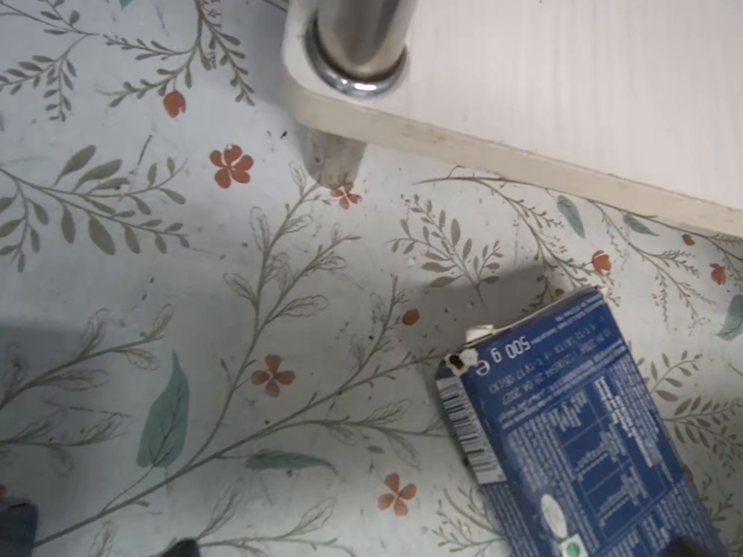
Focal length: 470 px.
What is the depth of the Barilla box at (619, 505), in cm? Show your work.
Actual span ≈ 7.3 cm
Edges: (514, 554), (685, 475)
Span in pixels = √((685 − 514)² + (554 − 475)²) = 188 px
Distance = focal length × actual span ÷ span in pixels = 470 × 7.3 ÷ 188 = 18.2 cm
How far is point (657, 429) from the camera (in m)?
0.181
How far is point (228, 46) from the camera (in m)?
0.195
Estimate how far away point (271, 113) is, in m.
0.194
